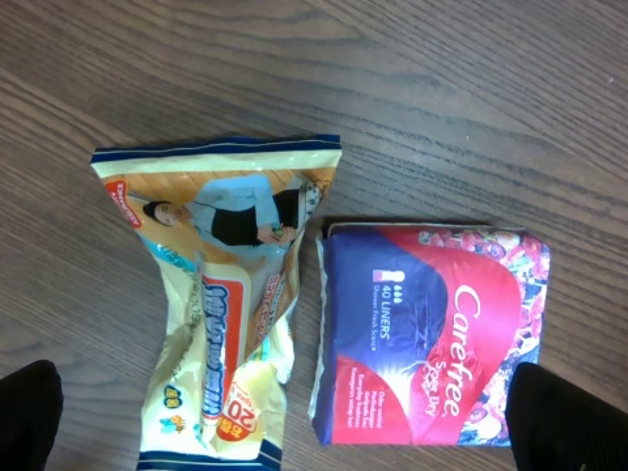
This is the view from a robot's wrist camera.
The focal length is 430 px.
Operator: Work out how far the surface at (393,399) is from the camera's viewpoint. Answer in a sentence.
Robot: The image puts the surface at (393,399) at a depth of 24.4 centimetres.
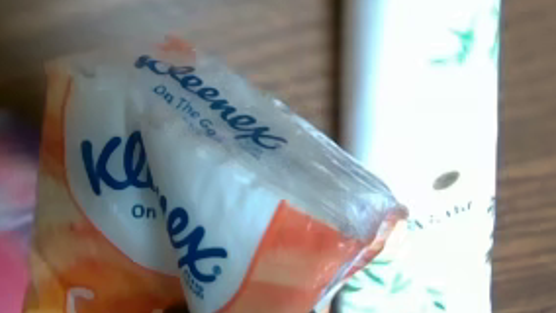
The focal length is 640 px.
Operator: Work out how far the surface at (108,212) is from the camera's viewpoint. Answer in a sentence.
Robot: The image puts the surface at (108,212) at a depth of 10.8 centimetres.
